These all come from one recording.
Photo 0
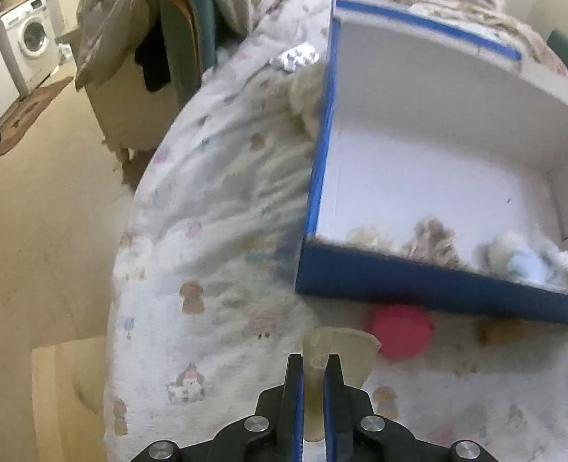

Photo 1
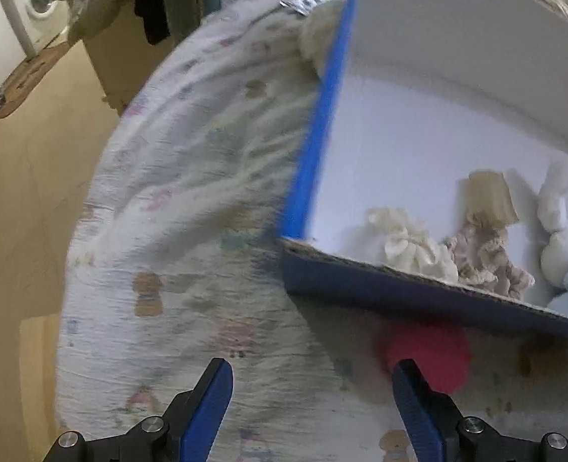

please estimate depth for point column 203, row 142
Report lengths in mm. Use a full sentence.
From where the picture was taken, point column 203, row 142 is about 233 millimetres away.

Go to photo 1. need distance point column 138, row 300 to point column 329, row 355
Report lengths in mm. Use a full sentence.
In the real scene, point column 138, row 300 and point column 329, row 355 are separated by 119 millimetres, point to point.

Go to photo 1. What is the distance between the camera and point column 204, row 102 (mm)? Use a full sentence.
Looking through the camera, point column 204, row 102 is about 246 millimetres away.

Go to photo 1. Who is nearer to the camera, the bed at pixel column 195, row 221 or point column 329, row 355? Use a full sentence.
The nearer to the camera, of the bed at pixel column 195, row 221 and point column 329, row 355, is point column 329, row 355.

